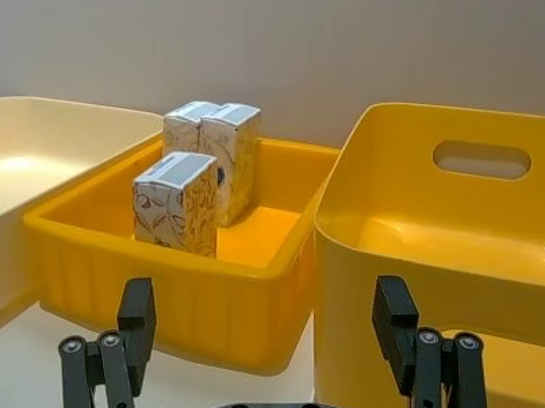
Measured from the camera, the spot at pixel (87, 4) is 53.9 cm away.
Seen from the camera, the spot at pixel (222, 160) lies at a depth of 46.4 cm.
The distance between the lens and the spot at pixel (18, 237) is 34.3 cm.
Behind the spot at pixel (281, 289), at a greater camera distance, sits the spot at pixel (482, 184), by 17.8 cm.
